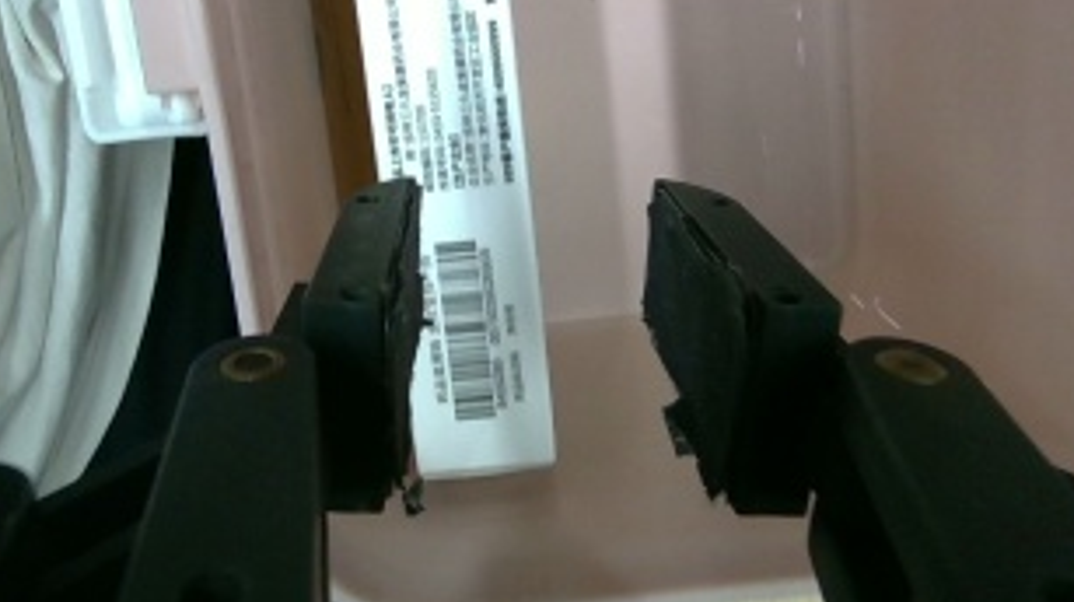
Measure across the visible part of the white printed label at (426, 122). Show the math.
True span ~ 2.8 cm
Edges: (374, 128), (520, 112)
Span in the image = sqrt((520 - 374)**2 + (128 - 112)**2) = 147 px
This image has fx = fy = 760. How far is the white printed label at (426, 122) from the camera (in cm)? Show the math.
Distance from the camera = focal length * true span / span in the image = 760 * 2.8 / 147 = 14.5 cm
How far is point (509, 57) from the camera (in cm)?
14.2
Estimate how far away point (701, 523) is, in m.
0.139
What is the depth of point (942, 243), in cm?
18.9
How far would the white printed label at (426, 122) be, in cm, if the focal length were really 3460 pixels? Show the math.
Distance from the camera = focal length * true span / span in the image = 3460 * 2.8 / 147 = 65.9 cm
